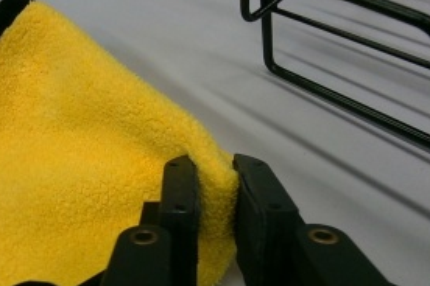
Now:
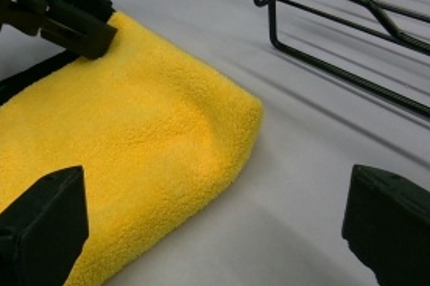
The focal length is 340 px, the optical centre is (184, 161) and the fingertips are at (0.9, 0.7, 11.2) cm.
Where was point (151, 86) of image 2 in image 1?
[100, 132]
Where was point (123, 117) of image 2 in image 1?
[61, 180]
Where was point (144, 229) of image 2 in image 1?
out of view
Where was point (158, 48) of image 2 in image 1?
[102, 76]
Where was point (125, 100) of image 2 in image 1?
[65, 152]
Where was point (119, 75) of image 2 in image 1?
[51, 113]
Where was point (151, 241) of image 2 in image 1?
out of view
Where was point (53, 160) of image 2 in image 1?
out of view
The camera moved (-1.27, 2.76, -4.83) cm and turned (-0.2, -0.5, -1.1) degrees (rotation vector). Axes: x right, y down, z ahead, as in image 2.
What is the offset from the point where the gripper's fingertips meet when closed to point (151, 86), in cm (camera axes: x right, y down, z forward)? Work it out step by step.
Match in image 1: (100, 132)
Lens distortion: small
Without the rotation = (100, 132) rotated by (0.2, 0.5, 1.1) degrees = (104, 129)
Shift in x = 104 − 151 = -47 px
Pixels from centre = 104 − 184 = -80 px
Depth = (focal length × move right − pixels from centre × move ahead) ÷ shift = (340 × (-1.27) − (-80) × (-4.83)) ÷ (-47) = (-431.8 − 386.4) ÷ (-47) = -818.2 ÷ (-47) = 17.4 cm
Right of the camera = (x − centre x) × depth ÷ focal length = (151 − 184) × 17.4 ÷ 340 = -1.7 cm
Down from the camera = (y − centre y) × depth ÷ focal length = (86 − 161) × 17.4 ÷ 340 = -3.8 cm
From the fingertips = (right, down, depth) − fingertips = (-1.7, -3.8, 17.4) − (0.9, 0.7, 11.2) = (-2.6, -4.5, 6.2) cm
Between the fingers? no
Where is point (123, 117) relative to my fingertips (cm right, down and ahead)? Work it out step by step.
Match in image 1: (61, 180)
Lens distortion: small
Without the rotation = (61, 180) rotated by (0.2, 0.5, 1.1) degrees = (64, 176)
Shift in x = 64 − 123 = -59 px
Pixels from centre = 64 − 184 = -120 px
Depth = (focal length × move right − pixels from centre × move ahead) ÷ shift = (340 × (-1.27) − (-120) × (-4.83)) ÷ (-59) = (-431.8 − 579.6) ÷ (-59) = -1011.4 ÷ (-59) = 17.1 cm
Right of the camera = (x − centre x) × depth ÷ focal length = (123 − 184) × 17.1 ÷ 340 = -3.1 cm
Down from the camera = (y − centre y) × depth ÷ focal length = (117 − 161) × 17.1 ÷ 340 = -2.2 cm
From the fingertips = (right, down, depth) − fingertips = (-3.1, -2.2, 17.1) − (0.9, 0.7, 11.2) = (-4.0, -2.9, 5.9) cm
Between the fingers? no
